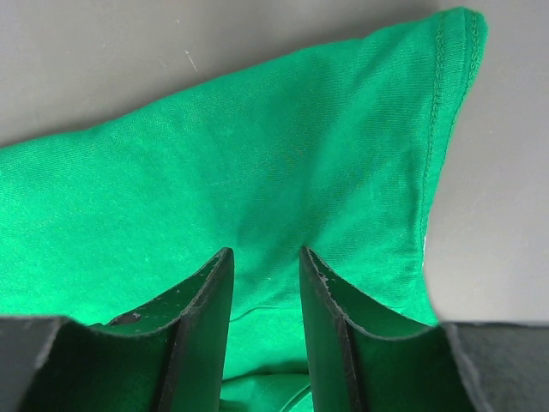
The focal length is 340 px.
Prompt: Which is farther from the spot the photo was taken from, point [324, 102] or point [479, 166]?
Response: I think point [479, 166].

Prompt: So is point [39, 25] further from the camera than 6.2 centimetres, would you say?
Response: yes

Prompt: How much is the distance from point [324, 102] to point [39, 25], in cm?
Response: Roughly 10.6 centimetres in a straight line.

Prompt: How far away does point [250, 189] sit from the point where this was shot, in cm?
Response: Approximately 13.8 centimetres.

